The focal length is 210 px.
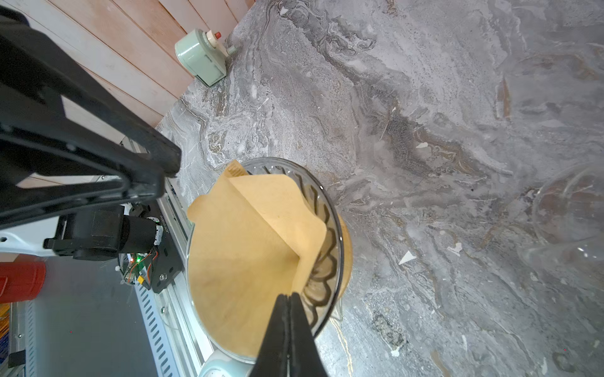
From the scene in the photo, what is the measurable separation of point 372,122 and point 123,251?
1.441 feet

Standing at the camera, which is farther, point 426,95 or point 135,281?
point 135,281

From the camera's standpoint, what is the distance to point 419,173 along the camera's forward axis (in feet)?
0.854

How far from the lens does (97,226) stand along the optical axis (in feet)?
0.982

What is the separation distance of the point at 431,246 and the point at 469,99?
6.92 inches

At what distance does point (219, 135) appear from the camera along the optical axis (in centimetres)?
42.5

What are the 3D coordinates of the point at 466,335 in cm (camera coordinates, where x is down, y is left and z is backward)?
(13.9, -17.6, -20.7)

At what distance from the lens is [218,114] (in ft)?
1.448

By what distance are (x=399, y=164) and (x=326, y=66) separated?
0.668ft

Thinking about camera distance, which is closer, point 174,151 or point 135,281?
point 174,151

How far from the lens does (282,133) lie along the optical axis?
362 mm

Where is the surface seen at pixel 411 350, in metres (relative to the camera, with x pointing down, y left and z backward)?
(0.163, -0.130, -0.221)

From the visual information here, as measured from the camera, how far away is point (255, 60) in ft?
1.441

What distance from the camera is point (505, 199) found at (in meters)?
0.221

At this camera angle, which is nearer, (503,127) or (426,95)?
(503,127)

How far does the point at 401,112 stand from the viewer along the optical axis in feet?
0.947

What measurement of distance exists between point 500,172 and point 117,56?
27.69 inches

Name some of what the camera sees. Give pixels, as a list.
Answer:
- glass dripper (328, 266)
- brown paper coffee filter (248, 245)
